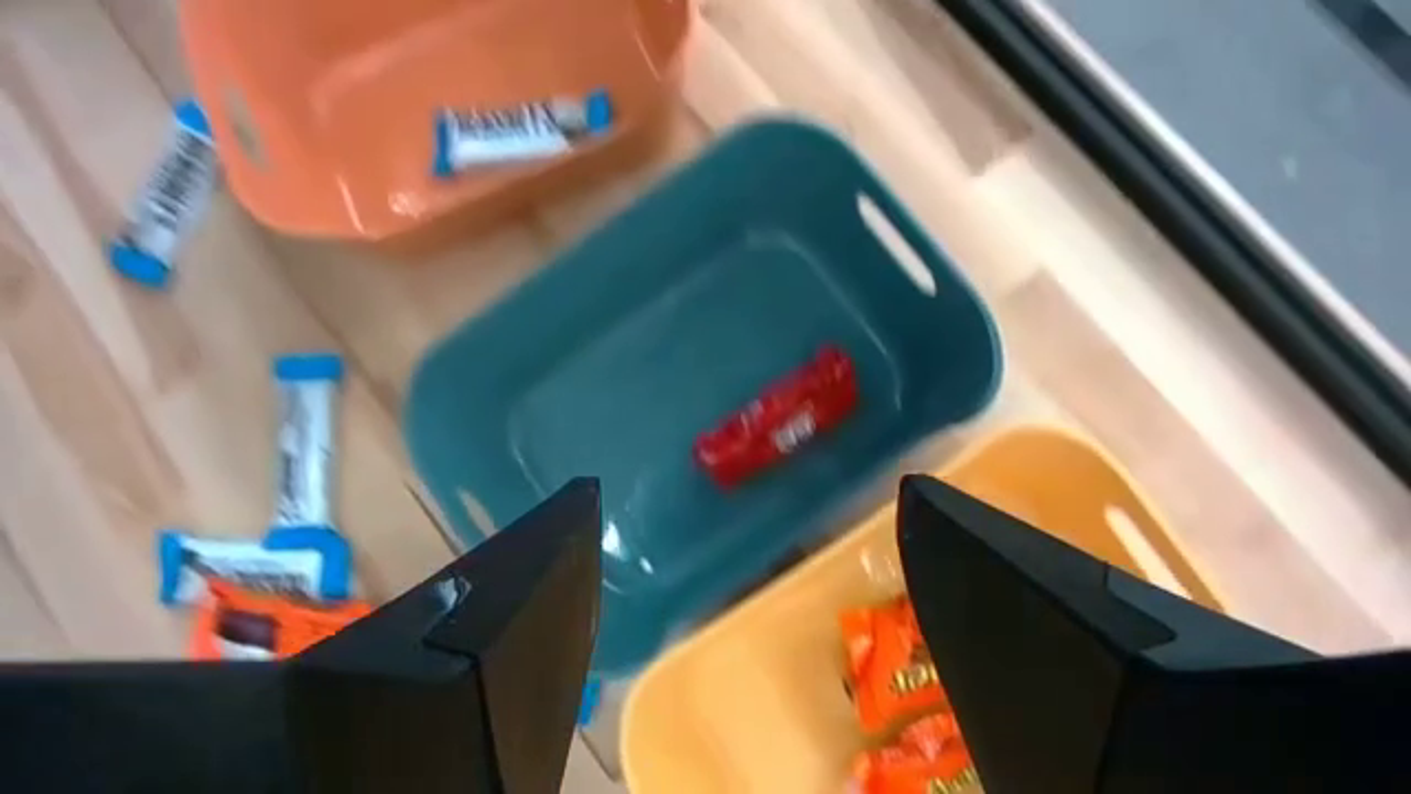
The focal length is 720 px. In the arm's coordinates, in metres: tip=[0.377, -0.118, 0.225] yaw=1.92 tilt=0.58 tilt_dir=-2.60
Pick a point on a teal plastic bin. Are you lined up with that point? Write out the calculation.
Teal plastic bin: pixel (530, 387)
Where the gripper would land: (784, 535)
Gap right in the image ≈ -0.119 m
Gap up in the image ≈ 0.069 m
Image right, in the arm's axes = (cos(yaw), sin(yaw)) = (cos(1.92), sin(1.92)) = (-0.342, 0.940)
Image up, in the arm's axes = (-sin(yaw), cos(yaw)) = (-0.940, -0.342)
Move = gap right * image right + gap up * image up = -0.119 * (-0.342, 0.940) + 0.069 * (-0.940, -0.342) = (-0.024, -0.135) m
Goal = tip + move = (0.377, -0.118) + (-0.024, -0.135) = (0.353, -0.253) m
Distance to move = sqrt((-0.024)^2 + (-0.135)^2) = 0.137 m
Lined up (within 0.02 m)? 0.137 >= 0.02, so no
